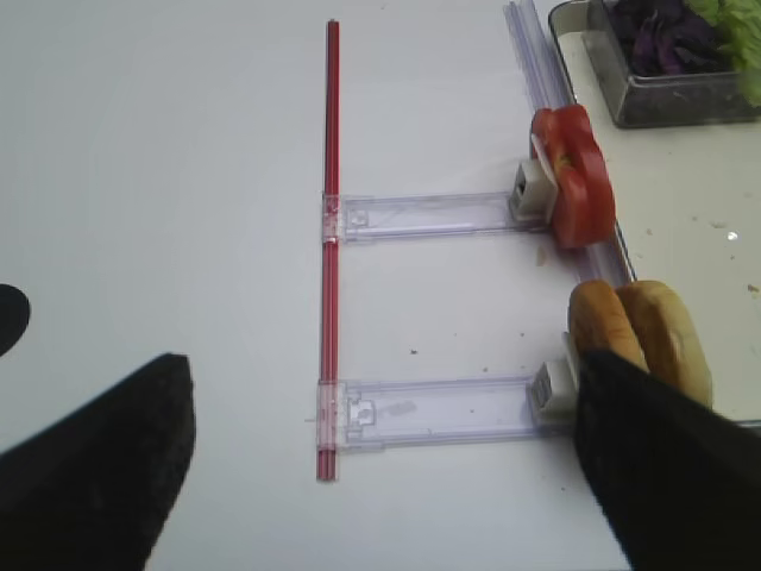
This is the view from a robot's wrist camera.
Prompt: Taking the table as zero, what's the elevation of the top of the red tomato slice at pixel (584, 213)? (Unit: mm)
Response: 68 mm.

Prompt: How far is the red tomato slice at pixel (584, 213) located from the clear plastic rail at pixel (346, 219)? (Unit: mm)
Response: 159 mm.

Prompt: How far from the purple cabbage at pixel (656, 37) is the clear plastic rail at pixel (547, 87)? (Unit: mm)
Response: 90 mm.

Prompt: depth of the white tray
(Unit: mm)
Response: 404 mm.

